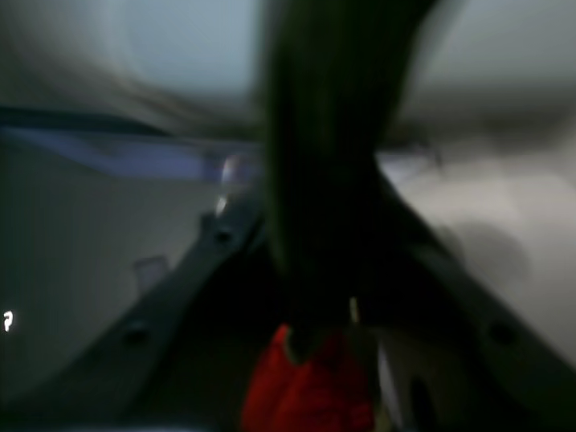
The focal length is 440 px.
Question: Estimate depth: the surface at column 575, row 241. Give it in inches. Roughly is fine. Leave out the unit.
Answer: 19

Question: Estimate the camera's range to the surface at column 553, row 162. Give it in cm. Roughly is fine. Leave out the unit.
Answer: 51

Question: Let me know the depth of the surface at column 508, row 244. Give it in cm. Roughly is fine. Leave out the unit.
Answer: 59

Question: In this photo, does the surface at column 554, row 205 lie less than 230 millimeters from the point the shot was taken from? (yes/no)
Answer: no

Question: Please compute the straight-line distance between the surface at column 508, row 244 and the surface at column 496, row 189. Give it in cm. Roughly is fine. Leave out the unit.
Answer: 8

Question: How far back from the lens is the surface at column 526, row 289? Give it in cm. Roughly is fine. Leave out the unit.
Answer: 56

